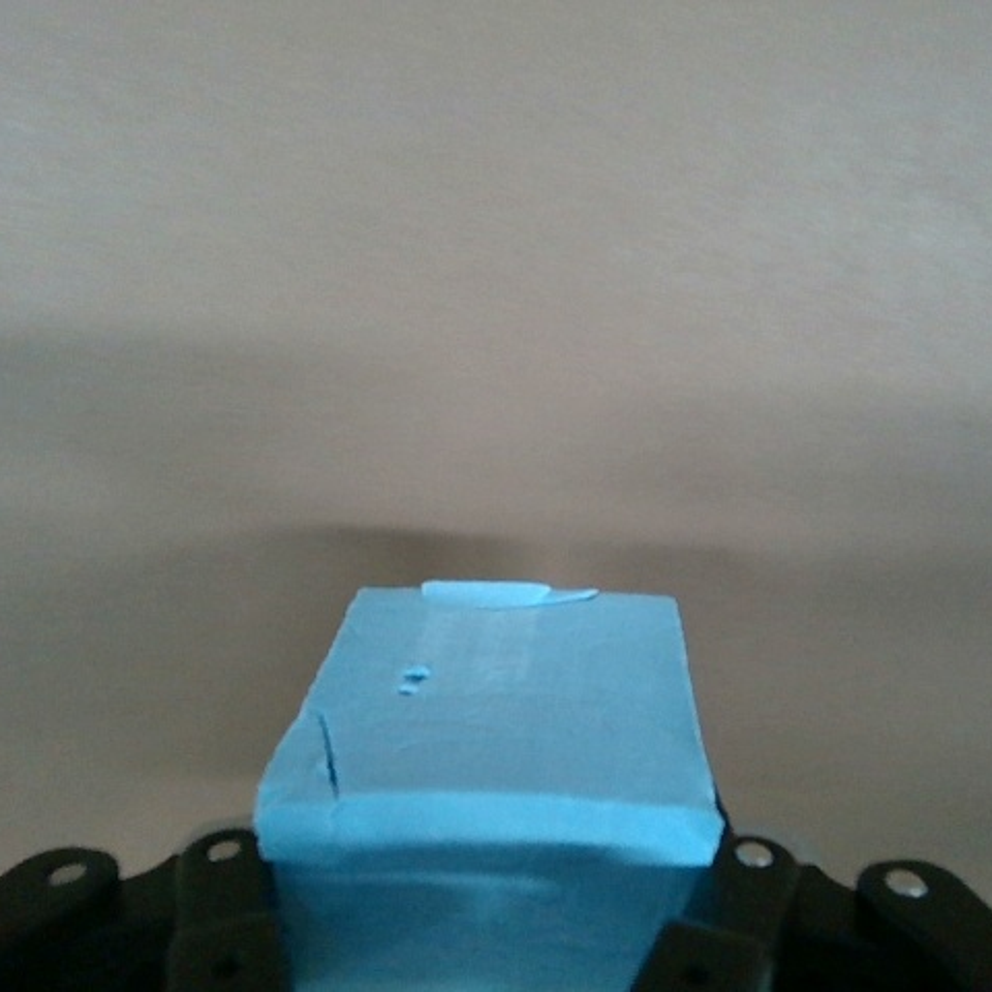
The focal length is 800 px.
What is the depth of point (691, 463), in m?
0.214
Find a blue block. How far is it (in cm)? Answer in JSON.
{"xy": [488, 815], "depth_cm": 11.2}
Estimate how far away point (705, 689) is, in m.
0.234
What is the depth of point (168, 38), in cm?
18.4
